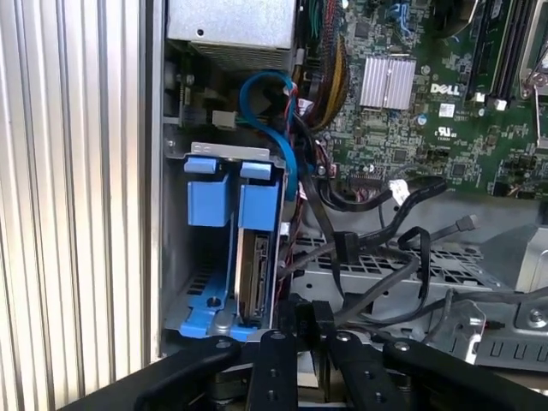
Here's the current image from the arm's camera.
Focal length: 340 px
Query: Range to the surface at x=378, y=220, in cm?
Result: 34.4
Query: Seen from the camera, which is farther off, the surface at x=261, y=297 or the surface at x=310, y=154?
Result: surface at x=310, y=154
Query: the disk located at x=255, y=274 or the surface at x=478, y=162 nearer to camera
Result: disk located at x=255, y=274
Query: Compute the depth of the surface at x=87, y=44 in camera coordinates. I need it in cm.
Result: 32.3
Query: What distance is there between the surface at x=482, y=179 and the surface at x=87, y=44, in cm?
Result: 40.2
Query: What's the camera depth reading for the surface at x=257, y=308, in cm?
Result: 21.7
